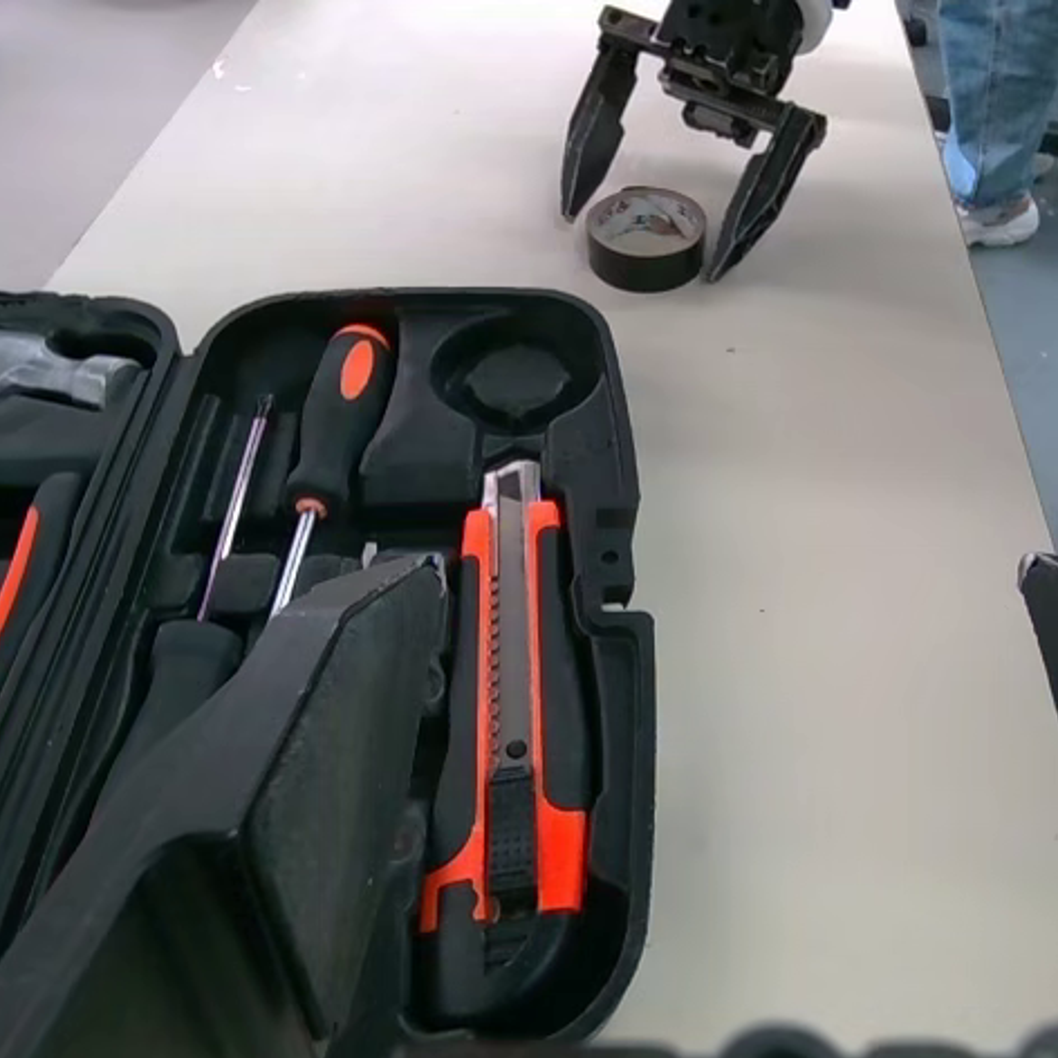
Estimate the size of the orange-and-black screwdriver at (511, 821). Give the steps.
Actual span ~ 14.0 cm
Edges: (488, 1025), (548, 499)
Span in the image = sqrt((548 - 488)**2 + (1025 - 499)**2) = 529 px
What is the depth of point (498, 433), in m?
0.29
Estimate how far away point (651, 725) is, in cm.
22.2
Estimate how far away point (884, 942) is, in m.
0.21
